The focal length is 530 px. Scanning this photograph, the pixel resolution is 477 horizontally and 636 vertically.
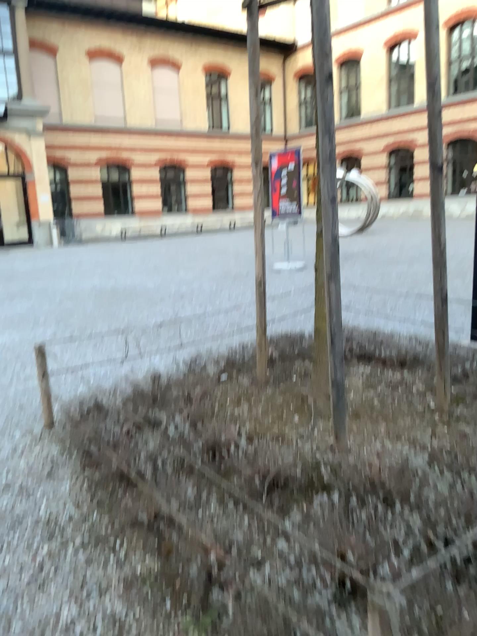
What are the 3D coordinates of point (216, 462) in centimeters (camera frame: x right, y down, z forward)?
(-11, 77, 270)

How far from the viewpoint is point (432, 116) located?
2.67 m

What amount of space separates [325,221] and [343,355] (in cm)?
121

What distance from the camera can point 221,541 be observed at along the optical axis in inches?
85.1

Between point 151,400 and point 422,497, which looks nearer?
point 422,497

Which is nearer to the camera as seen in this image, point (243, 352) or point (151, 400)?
point (151, 400)

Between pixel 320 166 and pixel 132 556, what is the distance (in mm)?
2177

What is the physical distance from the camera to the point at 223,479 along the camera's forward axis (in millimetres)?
2547

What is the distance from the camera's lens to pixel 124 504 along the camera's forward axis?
2574 millimetres

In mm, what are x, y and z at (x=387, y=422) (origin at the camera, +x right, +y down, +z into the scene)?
(838, 621, 2945)

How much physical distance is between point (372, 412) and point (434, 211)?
1.19 m

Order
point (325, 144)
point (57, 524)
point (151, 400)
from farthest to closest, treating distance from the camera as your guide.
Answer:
1. point (151, 400)
2. point (325, 144)
3. point (57, 524)

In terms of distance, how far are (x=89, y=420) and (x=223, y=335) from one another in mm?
1510

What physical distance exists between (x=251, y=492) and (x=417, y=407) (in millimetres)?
1223

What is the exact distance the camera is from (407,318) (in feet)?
15.4

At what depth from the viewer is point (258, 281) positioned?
368 cm

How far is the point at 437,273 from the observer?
2781mm

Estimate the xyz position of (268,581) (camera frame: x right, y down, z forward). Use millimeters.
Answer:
(115, 1009, 1970)

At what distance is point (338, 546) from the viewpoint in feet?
6.20

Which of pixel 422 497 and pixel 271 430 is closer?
pixel 422 497

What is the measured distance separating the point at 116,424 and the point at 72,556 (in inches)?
33.6

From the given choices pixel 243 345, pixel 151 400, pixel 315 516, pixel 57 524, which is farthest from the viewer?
pixel 243 345

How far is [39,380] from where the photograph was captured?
11.7 feet
